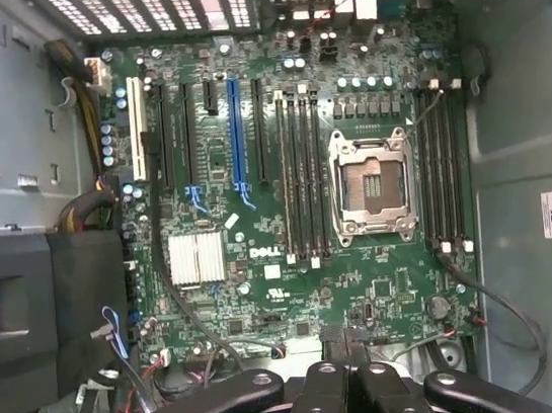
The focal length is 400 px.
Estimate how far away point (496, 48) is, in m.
0.310
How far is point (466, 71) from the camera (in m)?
0.362
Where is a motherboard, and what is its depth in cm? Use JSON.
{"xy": [314, 174], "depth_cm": 35.4}
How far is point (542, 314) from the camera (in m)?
0.275
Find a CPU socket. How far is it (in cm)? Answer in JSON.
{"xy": [370, 169], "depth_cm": 35.6}
